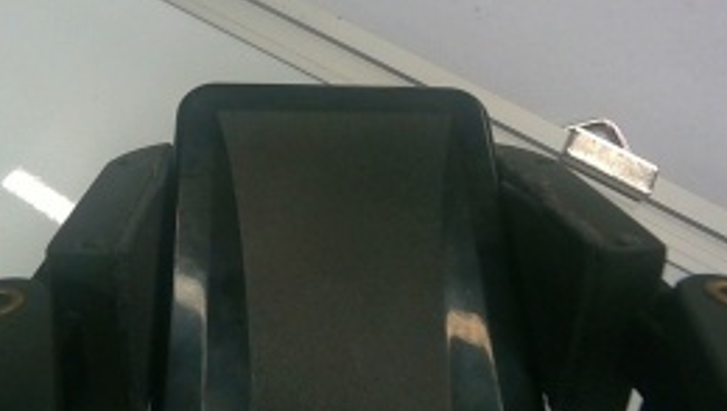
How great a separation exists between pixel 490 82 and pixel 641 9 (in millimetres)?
55

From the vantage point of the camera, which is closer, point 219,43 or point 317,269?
point 317,269

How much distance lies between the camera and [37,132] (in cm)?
11.4

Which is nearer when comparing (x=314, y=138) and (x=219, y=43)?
(x=314, y=138)

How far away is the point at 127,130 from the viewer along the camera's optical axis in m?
0.119

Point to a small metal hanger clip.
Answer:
[610, 155]

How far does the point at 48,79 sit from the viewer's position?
0.391ft

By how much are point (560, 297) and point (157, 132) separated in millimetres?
82

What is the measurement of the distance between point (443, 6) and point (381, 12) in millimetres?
17

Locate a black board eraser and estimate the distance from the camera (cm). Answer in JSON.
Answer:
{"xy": [328, 325], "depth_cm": 7.7}

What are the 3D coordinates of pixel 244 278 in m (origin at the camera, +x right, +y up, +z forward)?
(-0.016, -0.010, 0.079)

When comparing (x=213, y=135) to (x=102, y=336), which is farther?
(x=213, y=135)

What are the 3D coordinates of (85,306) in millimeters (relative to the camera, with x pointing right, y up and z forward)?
(-32, -12, 66)

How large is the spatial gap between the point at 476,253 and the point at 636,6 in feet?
0.402

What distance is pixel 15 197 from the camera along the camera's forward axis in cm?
10.9

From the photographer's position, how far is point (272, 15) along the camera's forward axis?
0.453 feet

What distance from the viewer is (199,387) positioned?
0.235ft

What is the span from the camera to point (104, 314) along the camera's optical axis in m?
0.066

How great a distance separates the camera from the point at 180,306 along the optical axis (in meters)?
0.077
